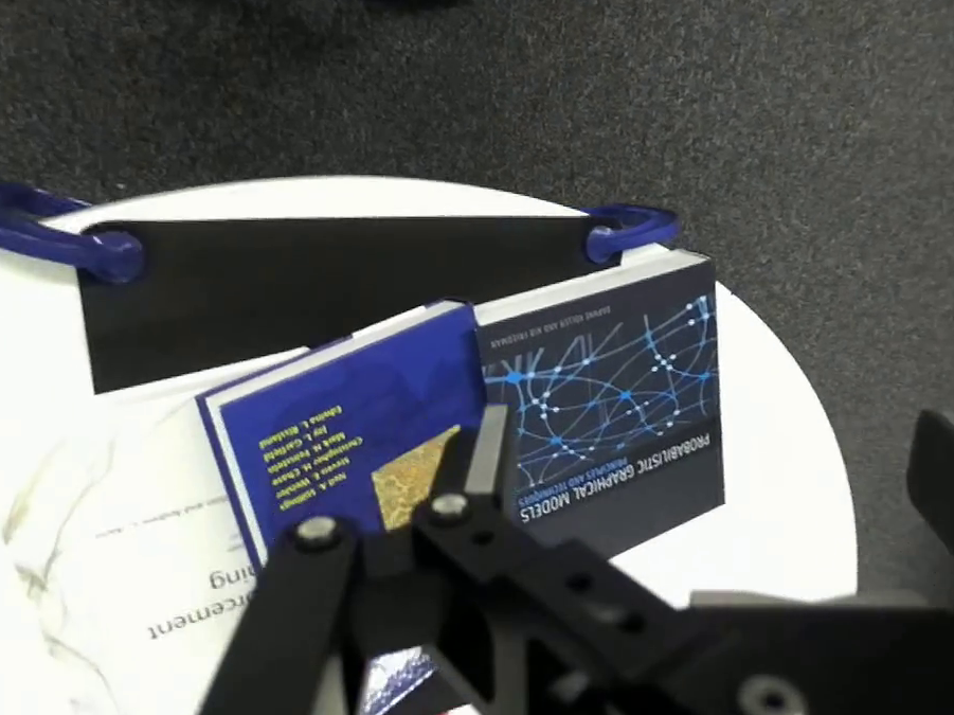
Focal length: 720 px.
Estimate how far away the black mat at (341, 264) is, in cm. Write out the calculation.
Actual size ≈ 35.2 cm
Edge pixels: (82, 311), (603, 217)
Size in the image = √((603 - 82)² + (311 - 217)²) = 529 px
Depth = focal length · actual size / size in the image = 720 · 35.2 / 529 = 47.9 cm
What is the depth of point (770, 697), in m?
0.074
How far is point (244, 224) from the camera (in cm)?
45.0
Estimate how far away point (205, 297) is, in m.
0.451
